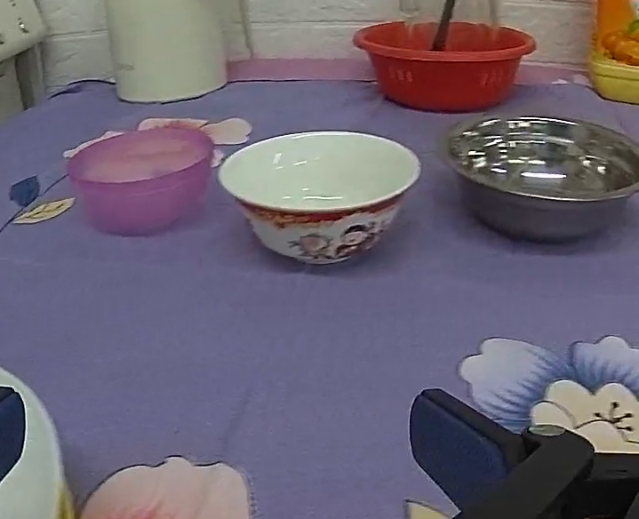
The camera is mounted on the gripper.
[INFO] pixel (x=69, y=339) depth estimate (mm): 318
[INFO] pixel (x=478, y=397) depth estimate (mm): 276
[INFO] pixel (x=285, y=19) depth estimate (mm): 761
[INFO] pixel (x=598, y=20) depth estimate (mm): 617
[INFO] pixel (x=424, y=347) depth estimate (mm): 309
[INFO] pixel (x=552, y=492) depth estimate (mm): 78
